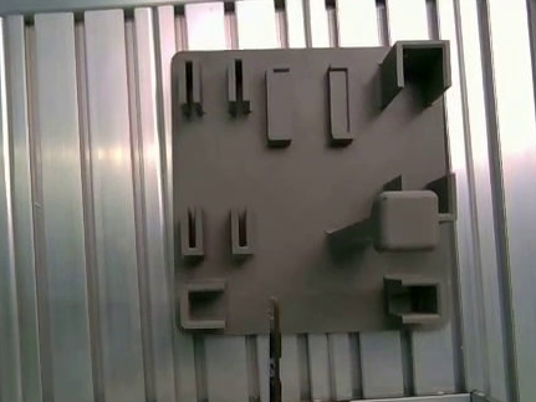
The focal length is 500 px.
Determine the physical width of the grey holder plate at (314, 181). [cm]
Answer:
I'd put it at 19.9 cm.
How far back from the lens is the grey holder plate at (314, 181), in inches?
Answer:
Roughly 14.7 in from the viewpoint.
